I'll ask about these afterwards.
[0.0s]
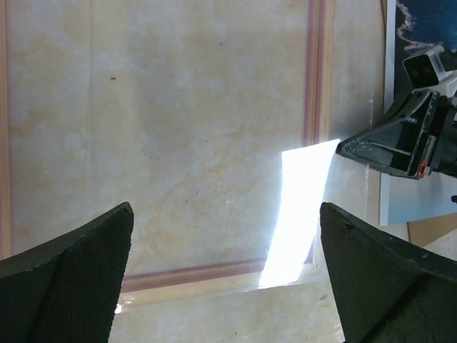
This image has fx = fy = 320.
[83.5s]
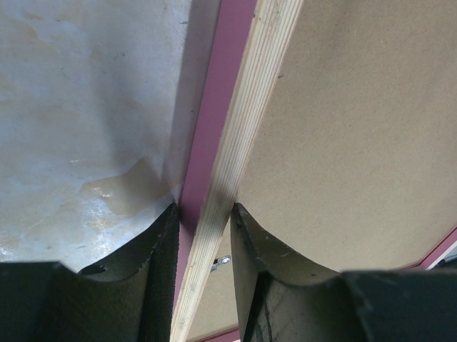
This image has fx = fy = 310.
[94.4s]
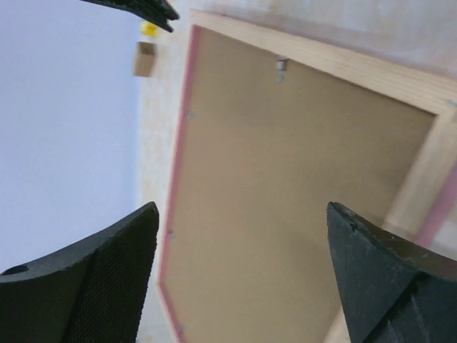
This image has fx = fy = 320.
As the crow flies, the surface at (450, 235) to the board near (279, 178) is 0.13 m.
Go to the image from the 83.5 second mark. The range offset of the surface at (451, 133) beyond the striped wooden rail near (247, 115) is 0.10 m.
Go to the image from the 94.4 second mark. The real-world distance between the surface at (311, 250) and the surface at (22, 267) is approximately 0.18 m.
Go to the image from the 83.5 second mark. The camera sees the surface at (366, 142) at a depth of 0.18 m.
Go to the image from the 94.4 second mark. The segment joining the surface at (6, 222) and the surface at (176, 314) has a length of 0.44 m.
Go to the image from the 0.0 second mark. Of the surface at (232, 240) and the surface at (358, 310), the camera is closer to the surface at (358, 310).
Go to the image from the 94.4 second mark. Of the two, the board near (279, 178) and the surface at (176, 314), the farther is the surface at (176, 314).
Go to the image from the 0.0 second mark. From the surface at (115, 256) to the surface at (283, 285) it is 0.30 m.
